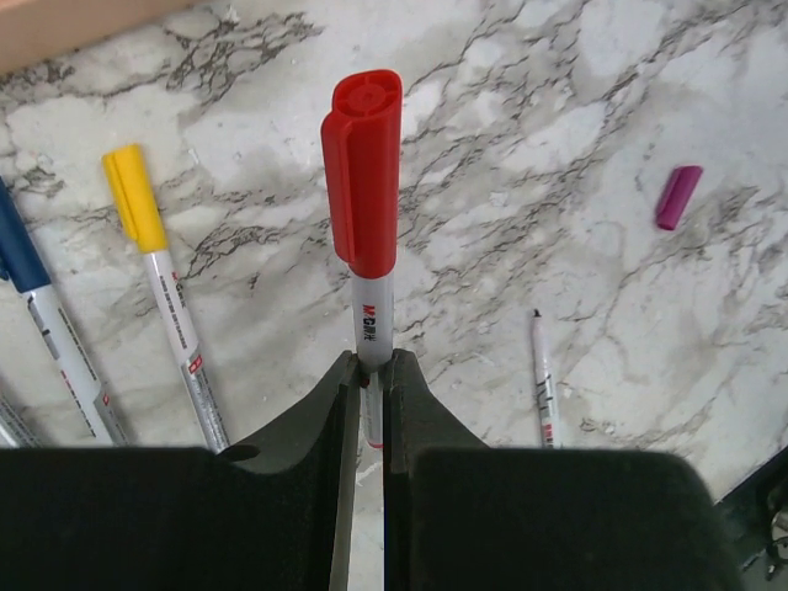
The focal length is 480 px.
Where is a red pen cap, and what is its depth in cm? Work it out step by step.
Pixel: (360, 129)
Opposite edges: (326, 172), (398, 175)
Size in pixels = sqrt((398 - 326)**2 + (175 - 172)**2) = 72 px
Actual size ~ 1.2 cm
Distance from the camera = focal length * actual size / size in pixels = 480 * 1.2 / 72 = 8.0 cm
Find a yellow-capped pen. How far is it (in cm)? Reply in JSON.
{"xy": [124, 165], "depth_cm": 17.9}
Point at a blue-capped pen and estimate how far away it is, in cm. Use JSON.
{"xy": [20, 261], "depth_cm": 17.1}
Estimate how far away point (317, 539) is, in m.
0.068
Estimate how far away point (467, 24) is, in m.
0.234
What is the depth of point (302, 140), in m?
0.212
